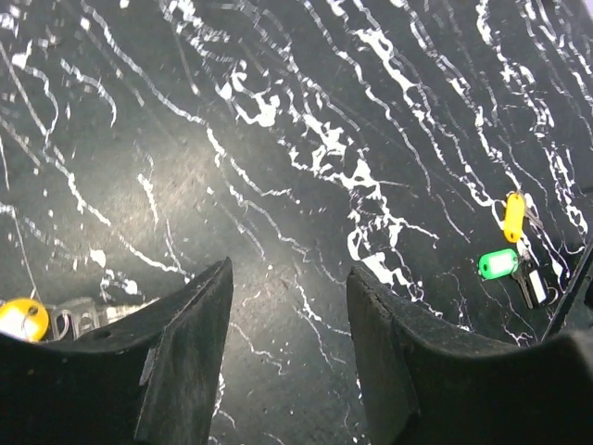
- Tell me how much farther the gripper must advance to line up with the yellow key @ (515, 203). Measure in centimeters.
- 16.0 centimeters
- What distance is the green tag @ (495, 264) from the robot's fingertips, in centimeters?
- 25.1 centimeters
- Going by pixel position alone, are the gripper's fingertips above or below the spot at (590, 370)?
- Above
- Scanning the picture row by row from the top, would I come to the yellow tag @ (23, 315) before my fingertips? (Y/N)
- N
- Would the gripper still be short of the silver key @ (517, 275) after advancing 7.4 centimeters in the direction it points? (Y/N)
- Y
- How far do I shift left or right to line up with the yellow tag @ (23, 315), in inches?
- Left by 4.7 inches
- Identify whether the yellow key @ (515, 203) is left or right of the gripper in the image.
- Right
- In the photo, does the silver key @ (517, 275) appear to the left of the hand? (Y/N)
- N
